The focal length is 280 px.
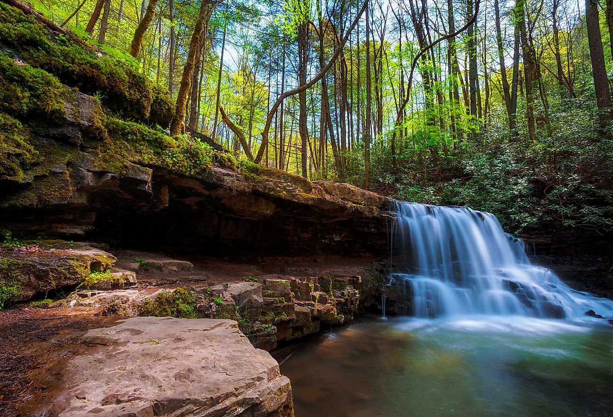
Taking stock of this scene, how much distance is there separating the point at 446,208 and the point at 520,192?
124 inches

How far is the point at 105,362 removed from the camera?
65.8 inches

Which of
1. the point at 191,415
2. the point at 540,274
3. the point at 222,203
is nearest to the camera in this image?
the point at 191,415

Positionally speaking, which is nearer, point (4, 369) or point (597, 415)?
point (4, 369)

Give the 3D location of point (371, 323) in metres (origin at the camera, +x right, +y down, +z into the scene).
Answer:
(1.64, 2.91, 7.03)

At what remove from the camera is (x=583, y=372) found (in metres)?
4.55

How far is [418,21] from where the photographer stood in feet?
42.9

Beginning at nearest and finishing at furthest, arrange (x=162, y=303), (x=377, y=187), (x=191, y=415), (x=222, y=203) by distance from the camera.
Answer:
1. (x=191, y=415)
2. (x=162, y=303)
3. (x=222, y=203)
4. (x=377, y=187)

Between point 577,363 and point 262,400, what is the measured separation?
244 inches

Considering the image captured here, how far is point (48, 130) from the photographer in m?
3.63

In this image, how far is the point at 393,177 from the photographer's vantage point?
14269 millimetres

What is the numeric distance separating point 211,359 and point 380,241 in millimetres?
8264

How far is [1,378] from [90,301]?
1.45 metres

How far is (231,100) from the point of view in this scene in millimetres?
19020

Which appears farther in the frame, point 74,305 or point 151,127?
point 151,127

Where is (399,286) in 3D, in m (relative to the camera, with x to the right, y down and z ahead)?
(2.67, 2.23, 7.92)

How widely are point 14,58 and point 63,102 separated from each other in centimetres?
79

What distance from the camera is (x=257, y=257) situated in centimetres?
772

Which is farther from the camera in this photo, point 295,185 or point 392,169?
point 392,169

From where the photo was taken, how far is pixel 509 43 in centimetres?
1457

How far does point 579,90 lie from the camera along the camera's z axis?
14535mm

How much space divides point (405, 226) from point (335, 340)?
4833 millimetres

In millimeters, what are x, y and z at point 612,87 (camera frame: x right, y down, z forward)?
(12048, -4747, 10984)
